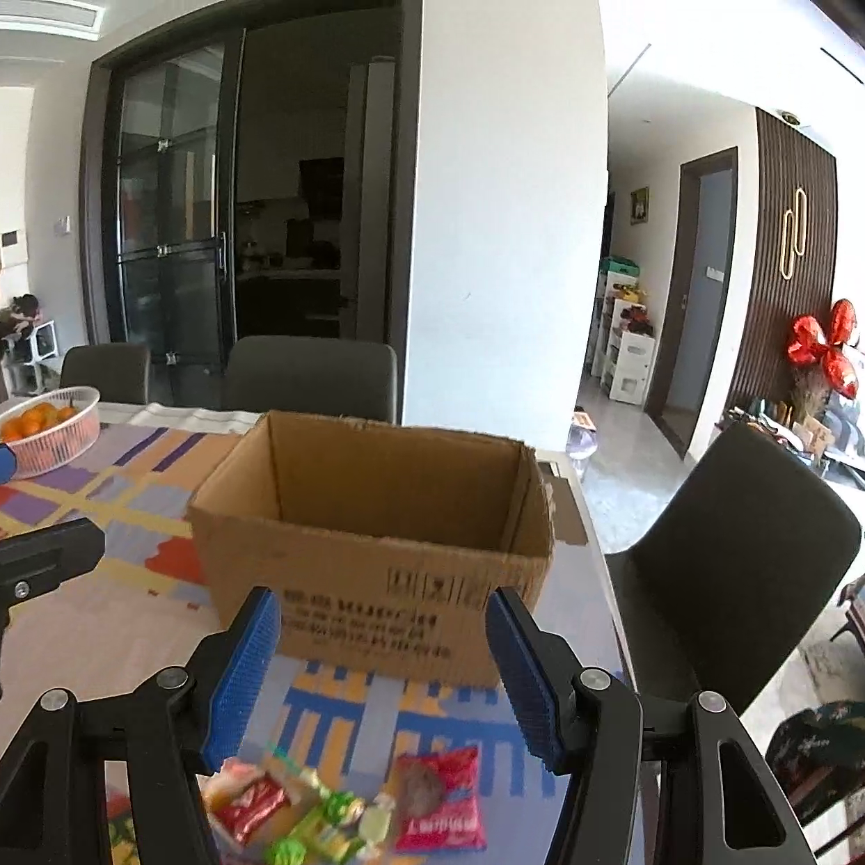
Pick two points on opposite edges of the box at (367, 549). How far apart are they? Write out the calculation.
Real size ≈ 20.1 cm
Edge pixels: (353, 668), (383, 424)
Size in pixels = √((383 - 353)² + (668 - 424)²) = 246 px
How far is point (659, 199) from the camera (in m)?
2.476
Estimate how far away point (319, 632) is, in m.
0.296
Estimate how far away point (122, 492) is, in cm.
52.3
